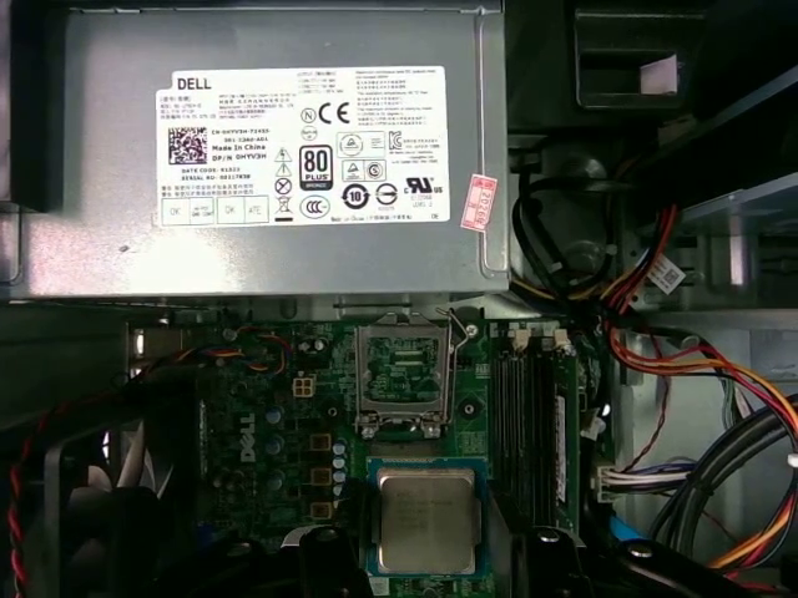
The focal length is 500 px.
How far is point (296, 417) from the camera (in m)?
0.27
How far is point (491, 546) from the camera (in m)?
0.13
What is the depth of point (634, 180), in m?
0.27
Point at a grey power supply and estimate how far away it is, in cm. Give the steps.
Pixel: (267, 150)
Endpoints: (63, 151), (506, 145)
Apparent size = √((506 − 63)² + (151 − 145)²) = 443 px
Real size ≈ 11.8 cm
Distance from the camera = focal length × real size / apparent size = 500 × 11.8 / 443 = 13.3 cm
